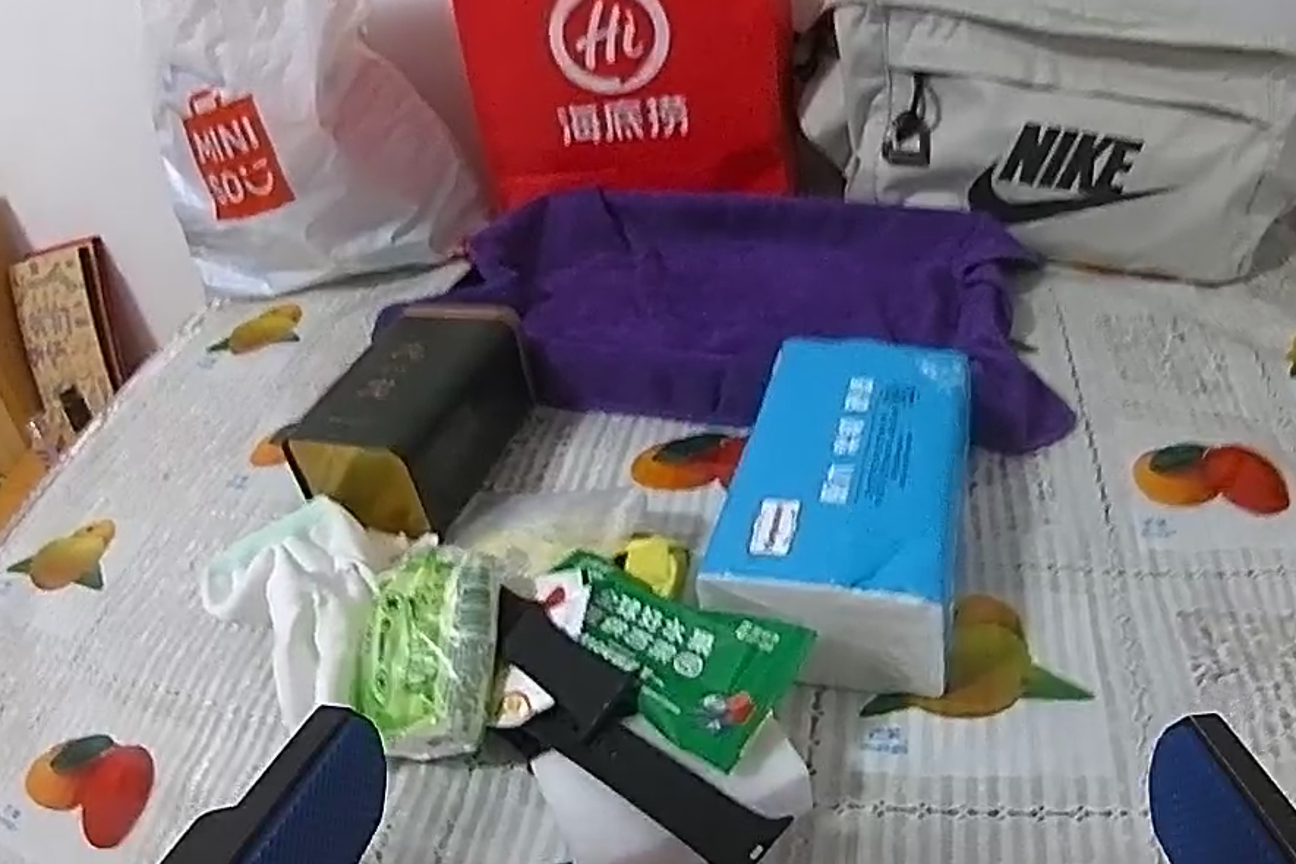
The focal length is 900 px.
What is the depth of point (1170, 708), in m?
0.311
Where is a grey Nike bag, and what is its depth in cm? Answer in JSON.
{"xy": [1119, 138], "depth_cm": 53.1}
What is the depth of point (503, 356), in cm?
45.1
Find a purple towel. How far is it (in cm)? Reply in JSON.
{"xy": [656, 303], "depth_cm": 57.0}
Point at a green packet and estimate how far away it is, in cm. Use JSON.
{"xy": [713, 674], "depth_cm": 29.8}
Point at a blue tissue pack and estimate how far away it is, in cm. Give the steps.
Position in the image: (835, 535)
Opposite edges: (725, 501), (960, 524)
Size in pixels = √((960 − 725)² + (524 − 501)²) = 236 px
Real size ≈ 8.9 cm
Distance from the camera = focal length × real size / size in pixels = 900 × 8.9 / 236 = 33.9 cm
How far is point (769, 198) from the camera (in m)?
0.615
